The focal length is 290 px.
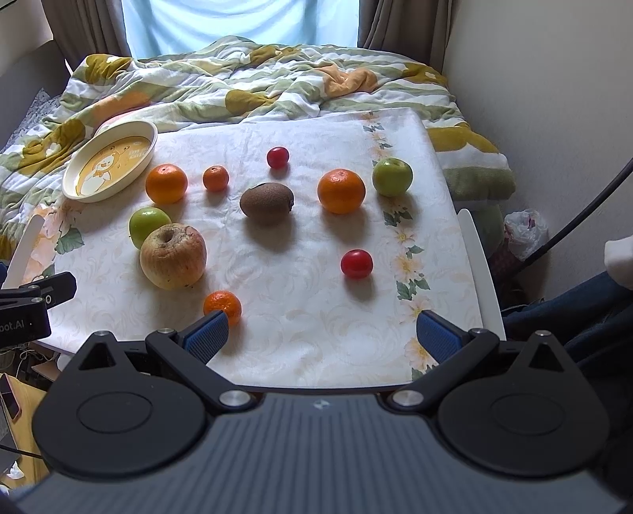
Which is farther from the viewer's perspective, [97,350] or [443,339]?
[443,339]

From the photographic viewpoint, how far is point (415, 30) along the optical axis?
111.4 cm

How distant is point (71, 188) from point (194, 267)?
32.8cm

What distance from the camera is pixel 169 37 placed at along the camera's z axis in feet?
3.877

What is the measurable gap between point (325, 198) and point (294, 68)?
2.808 feet

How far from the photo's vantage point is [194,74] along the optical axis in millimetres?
872

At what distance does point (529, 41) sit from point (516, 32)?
77mm

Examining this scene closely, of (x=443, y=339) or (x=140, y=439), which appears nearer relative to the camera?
(x=140, y=439)

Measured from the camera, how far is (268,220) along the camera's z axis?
1.075 ft

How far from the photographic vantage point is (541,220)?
0.661 meters

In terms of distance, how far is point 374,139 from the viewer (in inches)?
17.33

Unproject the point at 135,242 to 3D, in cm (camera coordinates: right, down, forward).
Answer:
(-21.0, -0.1, 28.8)

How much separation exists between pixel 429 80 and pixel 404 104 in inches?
11.17

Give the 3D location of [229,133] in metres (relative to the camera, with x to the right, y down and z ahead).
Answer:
(-0.148, -0.178, 0.445)

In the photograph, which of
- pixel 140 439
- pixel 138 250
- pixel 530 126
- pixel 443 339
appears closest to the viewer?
pixel 140 439

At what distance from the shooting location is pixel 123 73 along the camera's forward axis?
0.793 m

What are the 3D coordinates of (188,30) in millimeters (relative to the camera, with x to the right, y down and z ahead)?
(-713, -1155, 1172)

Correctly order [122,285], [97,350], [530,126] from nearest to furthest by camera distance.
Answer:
[97,350]
[122,285]
[530,126]

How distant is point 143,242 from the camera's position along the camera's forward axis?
10.25 inches

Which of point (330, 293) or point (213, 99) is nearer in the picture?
point (330, 293)

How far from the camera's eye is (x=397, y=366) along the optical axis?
246 millimetres

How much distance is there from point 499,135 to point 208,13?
4.906ft

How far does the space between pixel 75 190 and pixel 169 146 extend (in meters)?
0.186
